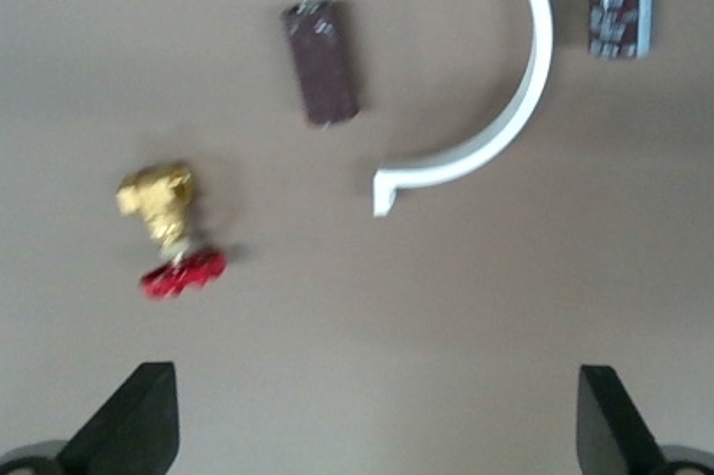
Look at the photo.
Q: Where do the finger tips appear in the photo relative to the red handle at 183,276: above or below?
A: Below
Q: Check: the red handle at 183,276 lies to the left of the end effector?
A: Yes
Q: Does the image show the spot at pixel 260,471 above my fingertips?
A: No
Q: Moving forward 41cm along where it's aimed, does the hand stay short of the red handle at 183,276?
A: No
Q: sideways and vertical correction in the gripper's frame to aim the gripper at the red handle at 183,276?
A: Left: 13.0cm; down: 3.6cm
